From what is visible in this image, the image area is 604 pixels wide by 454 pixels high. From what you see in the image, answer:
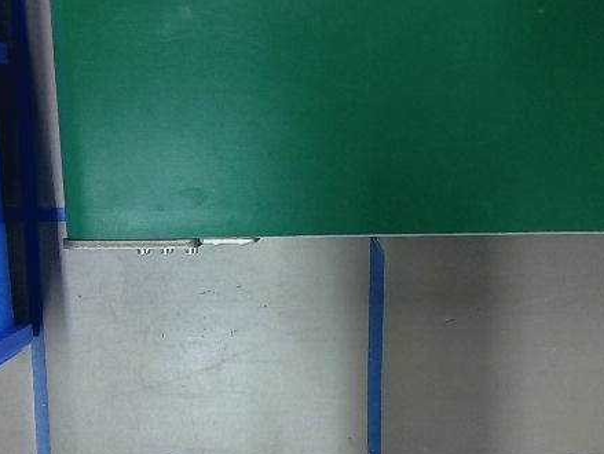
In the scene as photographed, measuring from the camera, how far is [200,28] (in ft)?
1.194

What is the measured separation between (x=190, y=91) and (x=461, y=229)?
174 mm

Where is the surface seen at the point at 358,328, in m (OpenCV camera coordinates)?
(0.040, 0.072, 0.448)

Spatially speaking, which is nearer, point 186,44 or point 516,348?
point 186,44

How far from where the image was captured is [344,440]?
0.458 meters

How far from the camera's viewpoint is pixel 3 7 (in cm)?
43.6

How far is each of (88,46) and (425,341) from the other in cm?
28.8

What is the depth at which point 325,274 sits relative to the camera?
445 millimetres

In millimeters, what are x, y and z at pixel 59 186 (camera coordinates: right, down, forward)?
(-167, -28, 448)

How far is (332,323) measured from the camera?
1.473ft

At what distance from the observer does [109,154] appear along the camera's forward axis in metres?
0.376

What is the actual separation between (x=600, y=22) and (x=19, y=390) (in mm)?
452

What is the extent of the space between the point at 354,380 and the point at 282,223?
14.6 centimetres

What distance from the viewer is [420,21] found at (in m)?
0.357

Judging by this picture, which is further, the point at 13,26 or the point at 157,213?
the point at 13,26

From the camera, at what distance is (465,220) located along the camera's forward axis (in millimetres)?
365

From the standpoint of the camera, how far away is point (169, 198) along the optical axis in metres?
0.376

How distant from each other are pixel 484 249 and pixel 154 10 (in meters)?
0.260

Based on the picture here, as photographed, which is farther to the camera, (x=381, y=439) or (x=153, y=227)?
(x=381, y=439)

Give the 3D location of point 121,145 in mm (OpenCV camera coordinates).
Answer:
(-104, -47, 375)

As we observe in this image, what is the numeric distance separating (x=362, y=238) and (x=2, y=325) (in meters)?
0.252
